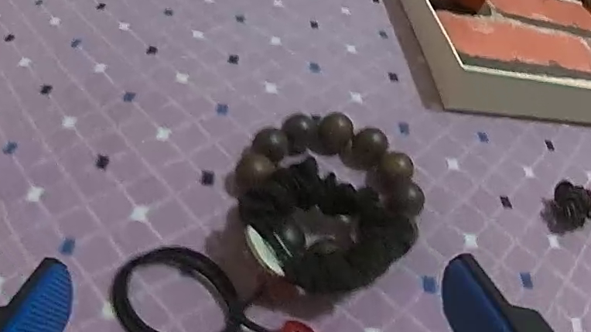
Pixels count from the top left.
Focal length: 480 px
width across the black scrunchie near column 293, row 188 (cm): 6.2
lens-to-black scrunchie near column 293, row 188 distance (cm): 20.0
